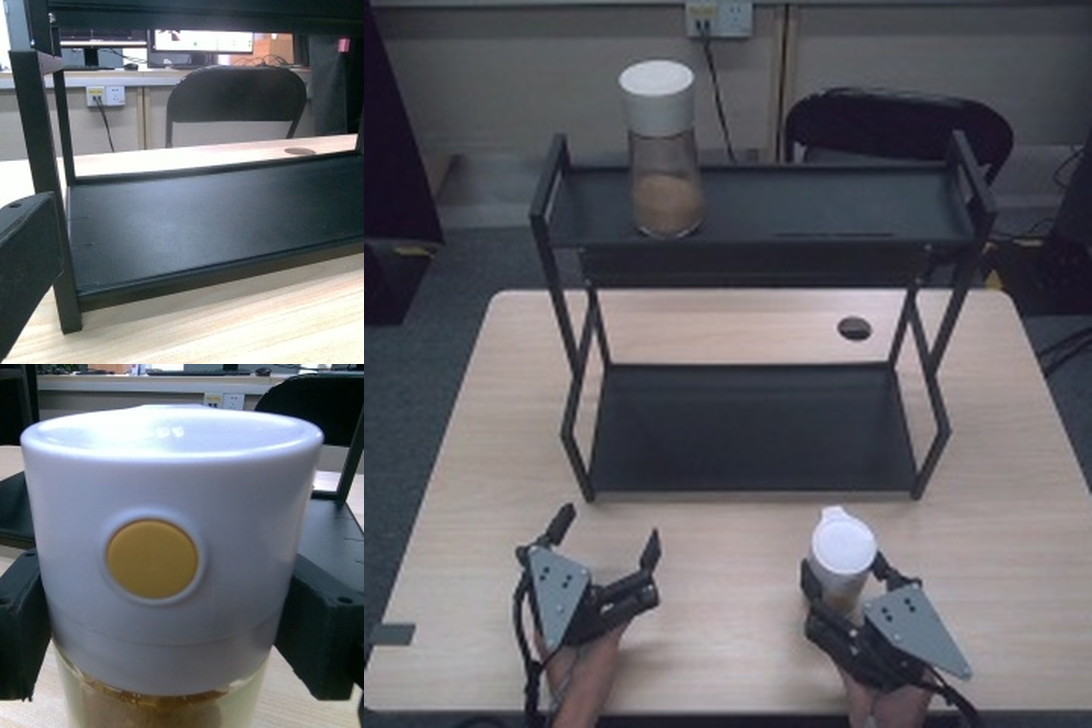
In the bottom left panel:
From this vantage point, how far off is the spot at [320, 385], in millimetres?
It's about 847 millimetres away.
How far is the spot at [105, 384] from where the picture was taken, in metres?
The spot at [105, 384] sits about 1.508 metres away.
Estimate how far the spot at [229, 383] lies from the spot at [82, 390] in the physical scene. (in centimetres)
Best guess: 69.0 centimetres.
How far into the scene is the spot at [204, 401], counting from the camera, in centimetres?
150.5 centimetres, roughly.
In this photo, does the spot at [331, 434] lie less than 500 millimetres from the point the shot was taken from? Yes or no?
No.
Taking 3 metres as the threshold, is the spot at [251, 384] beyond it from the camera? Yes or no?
No.
